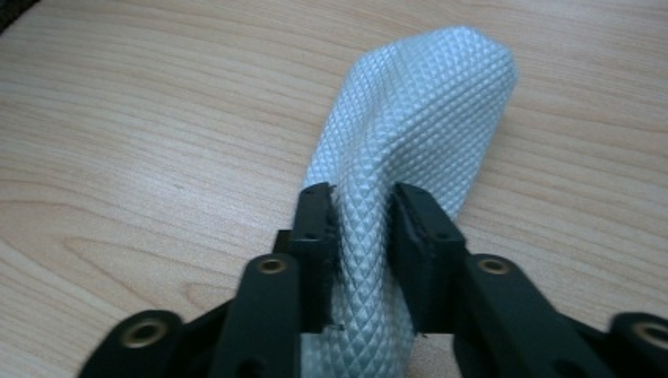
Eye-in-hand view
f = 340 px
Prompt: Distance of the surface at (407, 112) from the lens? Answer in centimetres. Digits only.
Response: 9.5

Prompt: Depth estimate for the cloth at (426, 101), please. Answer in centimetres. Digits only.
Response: 9.6

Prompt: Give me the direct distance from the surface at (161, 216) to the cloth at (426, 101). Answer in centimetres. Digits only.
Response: 10.4

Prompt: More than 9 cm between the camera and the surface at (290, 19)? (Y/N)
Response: Y

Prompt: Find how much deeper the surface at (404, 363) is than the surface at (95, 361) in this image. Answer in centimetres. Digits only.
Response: 4.0

